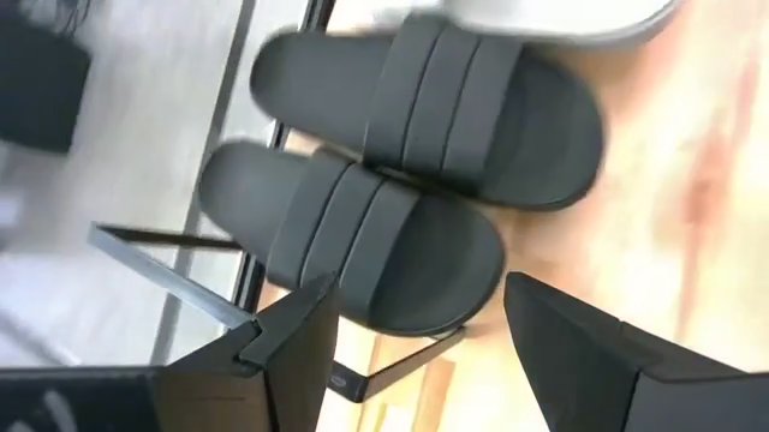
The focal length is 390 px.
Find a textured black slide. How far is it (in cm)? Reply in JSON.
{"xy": [458, 112], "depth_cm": 24.7}
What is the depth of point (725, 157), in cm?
26.6
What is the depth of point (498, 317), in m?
0.311
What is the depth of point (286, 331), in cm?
6.9
